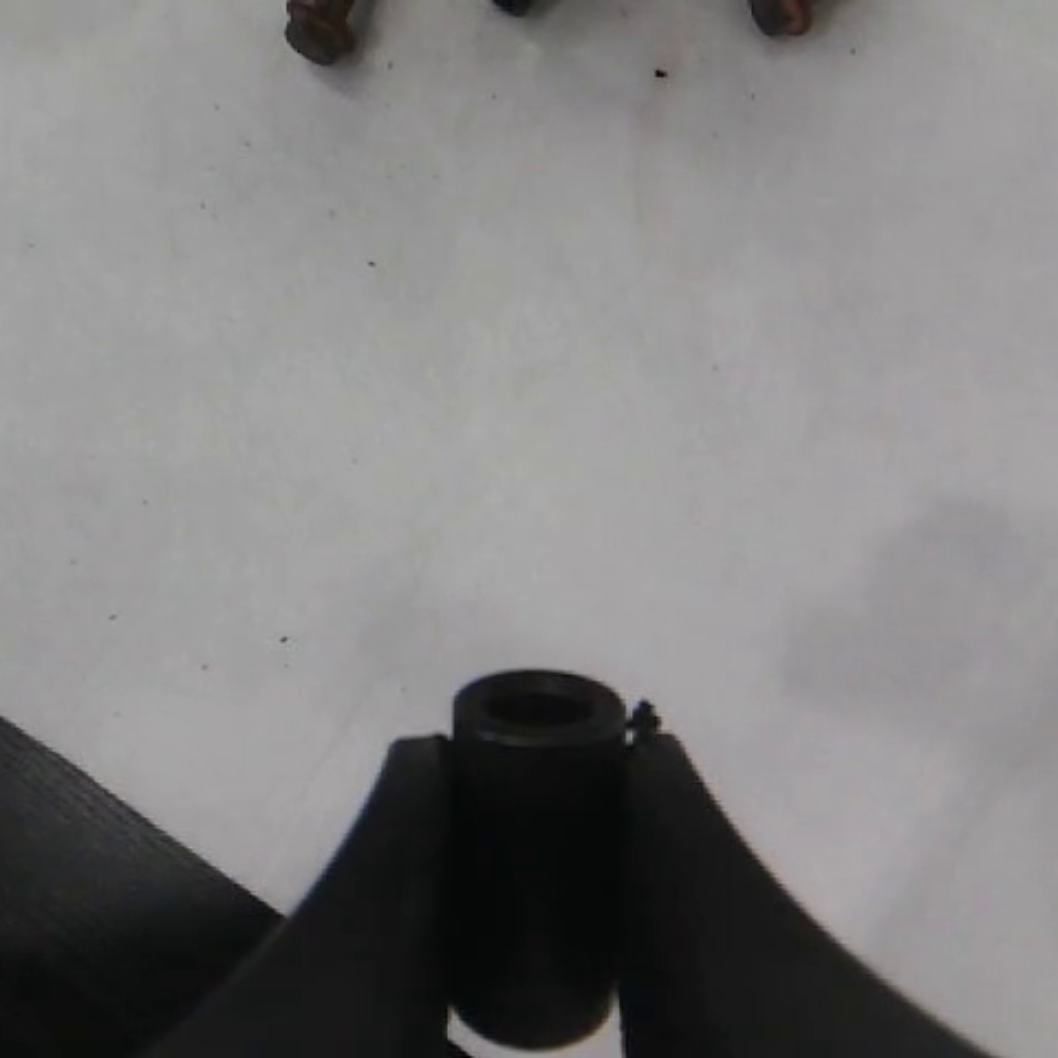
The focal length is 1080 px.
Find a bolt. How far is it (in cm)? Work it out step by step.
Pixel: (320, 34)
Edge pixels: (287, 33), (351, 33)
Span in pixels = 351 - 287 = 64 px
Actual span: about 1.7 cm
Distance = focal length * actual span / span in pixels = 1080 * 1.7 / 64 = 28.7 cm
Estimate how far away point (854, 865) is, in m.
0.28
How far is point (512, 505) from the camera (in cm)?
29.6
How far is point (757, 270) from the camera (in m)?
0.29
